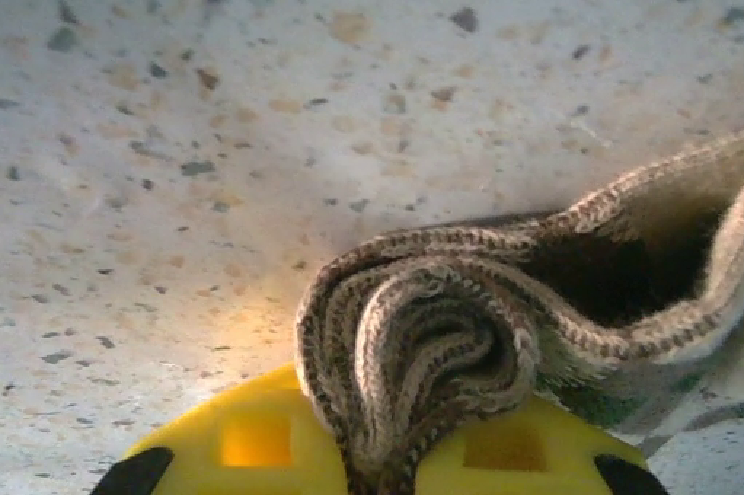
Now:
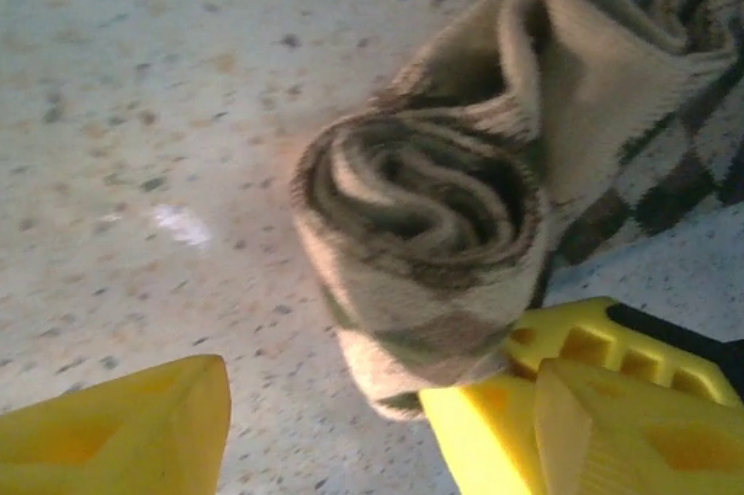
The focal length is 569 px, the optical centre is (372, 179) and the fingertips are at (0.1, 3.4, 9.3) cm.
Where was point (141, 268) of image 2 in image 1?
[163, 260]
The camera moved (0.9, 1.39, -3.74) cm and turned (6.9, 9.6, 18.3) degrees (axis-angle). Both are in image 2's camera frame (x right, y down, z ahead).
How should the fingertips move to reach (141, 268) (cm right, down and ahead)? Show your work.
Same point in image 1: (163, 260)
Lens distortion: small
With the camera's turn undone = (163, 260) rotated by (-6.9, -9.6, -18.3) degrees = (92, 425)
Parallax in y = 425 - 268 = 157 px
Pixels from centre = 425 - 179 = 246 px
Depth = (focal length × move down - pixels from centre × move ahead) / parallax = (569 × 1.39 - 246 × (-3.74)) / 157 = (790.91 - (-920.04)) / 157 = 1710.95 / 157 = 10.9 cm
Right of the camera = (x - centre x) × depth / focal length = (141 - 372) × 10.9 / 569 = -4.4 cm
Down from the camera = (y - centre y) × depth / focal length = (268 - 179) × 10.9 / 569 = 1.7 cm
Offset = (right, down, depth) - fingertips = (-4.4, 1.7, 10.9) - (0.1, 3.4, 9.3) = (-4.5, -1.7, 1.6) cm
If I closed now, would that point be between the fingertips? no
